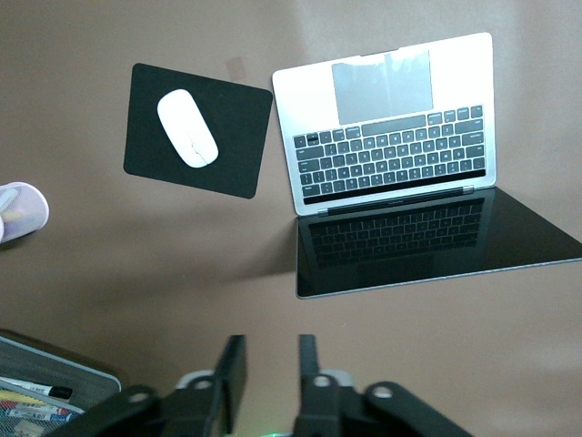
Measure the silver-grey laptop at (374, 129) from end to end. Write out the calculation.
True size: about 30.1 cm
Endpoints: (284, 146), (493, 109)
Size in pixels = sqrt((493 - 284)^2 + (146 - 109)^2) = 212 px
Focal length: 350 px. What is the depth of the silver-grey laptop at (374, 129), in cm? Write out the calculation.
Distance from the camera = focal length * true size / size in pixels = 350 * 30.1 / 212 = 49.7 cm
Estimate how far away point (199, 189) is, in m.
0.543
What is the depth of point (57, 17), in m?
0.487
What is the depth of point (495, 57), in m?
0.482
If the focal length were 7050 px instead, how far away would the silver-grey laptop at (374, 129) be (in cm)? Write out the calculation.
Distance from the camera = focal length * true size / size in pixels = 7050 * 30.1 / 212 = 1001.0 cm
